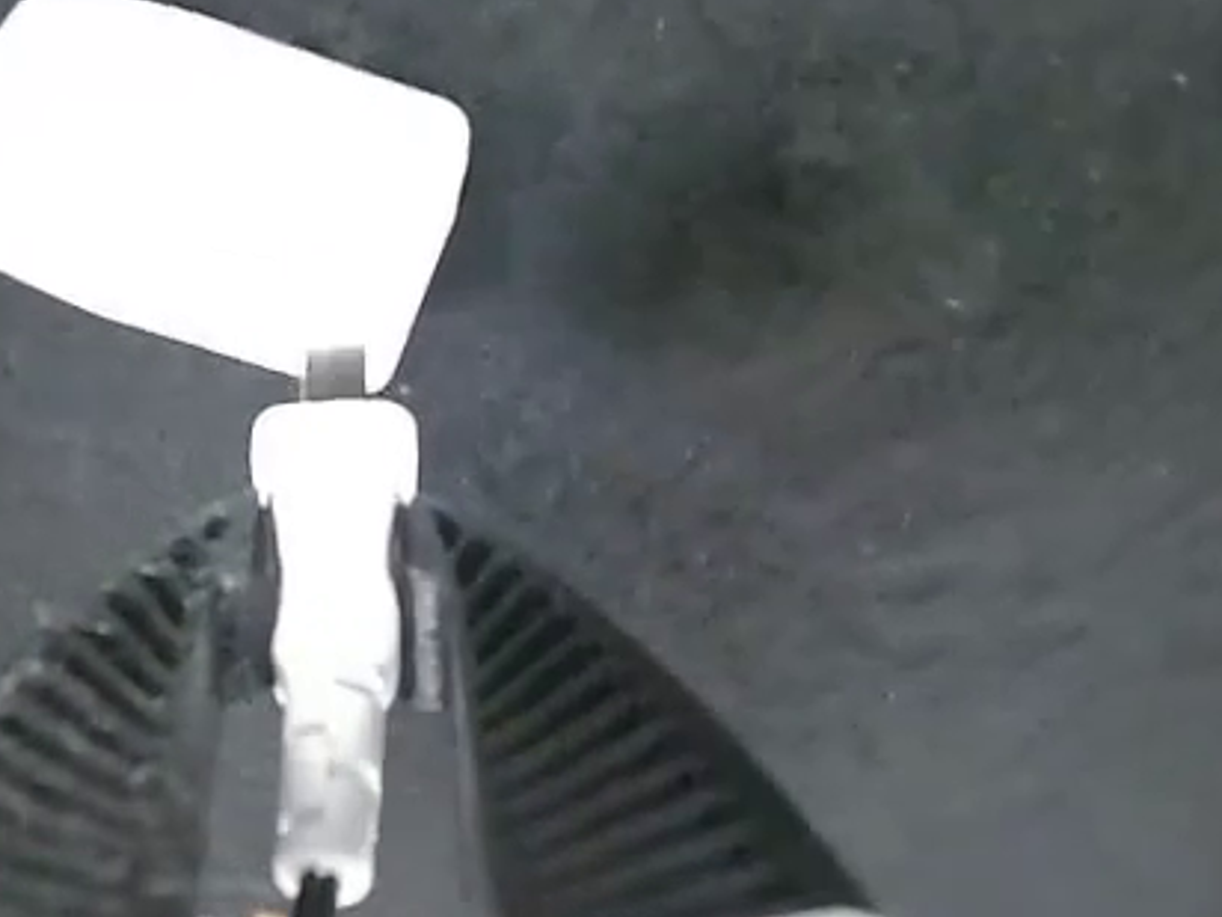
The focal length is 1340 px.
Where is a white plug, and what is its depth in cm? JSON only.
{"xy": [235, 194], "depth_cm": 13.8}
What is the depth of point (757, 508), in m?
0.177
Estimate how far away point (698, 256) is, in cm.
15.6
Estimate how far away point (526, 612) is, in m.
0.114
